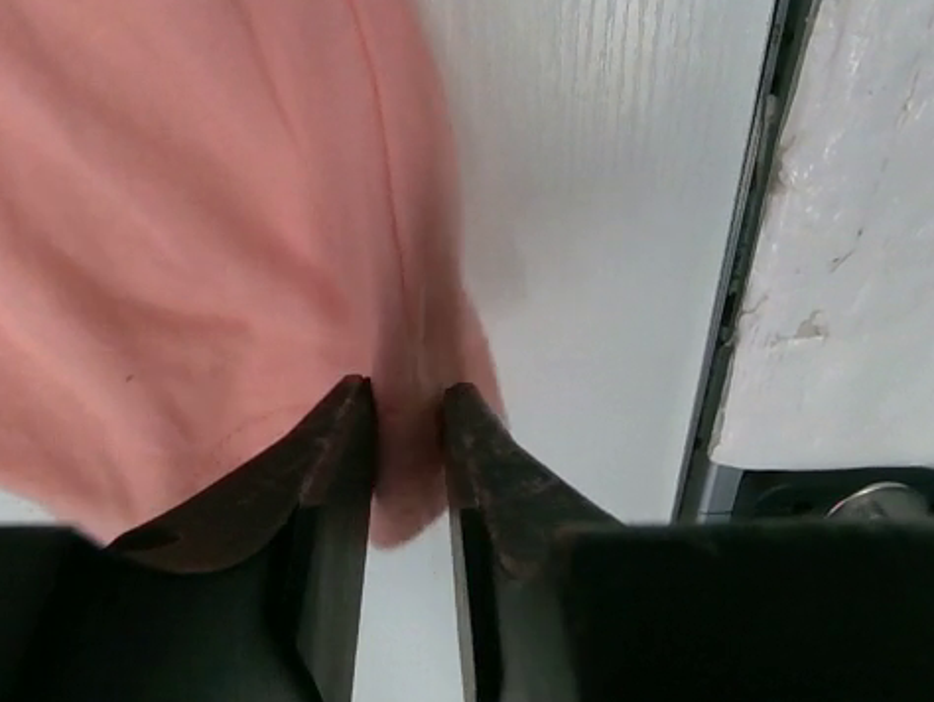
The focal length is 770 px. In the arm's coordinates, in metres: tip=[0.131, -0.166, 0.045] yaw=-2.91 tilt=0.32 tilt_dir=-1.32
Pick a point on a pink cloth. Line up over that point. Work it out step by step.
Pink cloth: at (129, 168)
Where the gripper would land: (413, 314)
Offset right in the picture ≈ -0.057 m
Offset up in the picture ≈ 0.033 m
Picture right, in the arm's axes = (cos(yaw), sin(yaw)) = (cos(-2.91), sin(-2.91)) = (-0.973, -0.230)
Picture up, in the arm's axes = (-sin(yaw), cos(yaw)) = (0.230, -0.973)
Move = offset right × picture right + offset up × picture up = -0.057 × (-0.973, -0.230) + 0.033 × (0.230, -0.973) = (0.063, -0.019) m
Goal = tip + move = (0.131, -0.166) + (0.063, -0.019) = (0.194, -0.185) m
Length of the move = √(0.063² + (-0.019)²) = 0.066 m
Lined up to begin with (within 0.02 m)? 0.066 ≥ 0.02, so no
